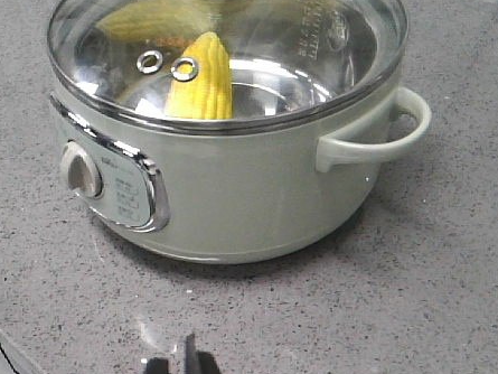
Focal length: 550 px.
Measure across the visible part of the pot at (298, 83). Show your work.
Physical size ≈ 23.0 cm
Edges: (56, 128), (426, 128)
Size in the image = 426 − 56 = 370 px
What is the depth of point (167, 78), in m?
0.45
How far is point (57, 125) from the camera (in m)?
0.38
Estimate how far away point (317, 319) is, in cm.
37.9
